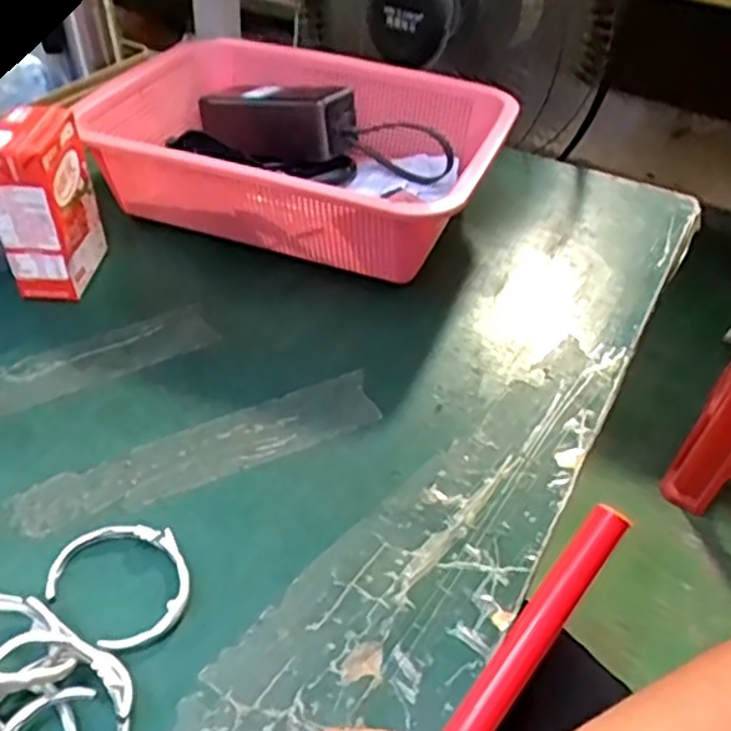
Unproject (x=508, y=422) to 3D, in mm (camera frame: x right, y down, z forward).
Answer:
(84, 33, 436)

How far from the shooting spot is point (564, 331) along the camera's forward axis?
0.50 metres

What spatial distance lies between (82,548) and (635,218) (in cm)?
48.4

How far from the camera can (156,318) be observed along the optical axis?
49.4cm

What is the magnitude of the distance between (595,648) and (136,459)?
92.7 centimetres

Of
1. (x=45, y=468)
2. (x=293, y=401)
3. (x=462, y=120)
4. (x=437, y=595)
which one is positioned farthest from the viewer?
(x=462, y=120)

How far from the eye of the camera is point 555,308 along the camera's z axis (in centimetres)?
51.7

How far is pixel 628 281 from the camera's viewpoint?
1.790ft

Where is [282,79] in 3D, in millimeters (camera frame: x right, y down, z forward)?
(-74, -256, 666)

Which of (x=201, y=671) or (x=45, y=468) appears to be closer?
(x=201, y=671)

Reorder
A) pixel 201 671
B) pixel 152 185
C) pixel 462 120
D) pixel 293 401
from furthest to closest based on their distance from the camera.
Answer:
1. pixel 462 120
2. pixel 152 185
3. pixel 293 401
4. pixel 201 671

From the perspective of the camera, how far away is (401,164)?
0.61m

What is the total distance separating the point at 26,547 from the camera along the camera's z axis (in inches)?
14.16

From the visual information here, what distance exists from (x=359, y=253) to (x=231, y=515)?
21.2 cm

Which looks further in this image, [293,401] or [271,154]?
[271,154]

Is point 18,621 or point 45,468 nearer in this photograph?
point 18,621

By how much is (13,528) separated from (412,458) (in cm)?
20.7

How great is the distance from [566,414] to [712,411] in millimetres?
948

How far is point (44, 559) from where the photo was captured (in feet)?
1.16

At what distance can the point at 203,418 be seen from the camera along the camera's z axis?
16.83 inches

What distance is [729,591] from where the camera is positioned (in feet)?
3.92

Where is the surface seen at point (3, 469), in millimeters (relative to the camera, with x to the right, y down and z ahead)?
(-191, 55, 394)

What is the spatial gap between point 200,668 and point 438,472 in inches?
6.18
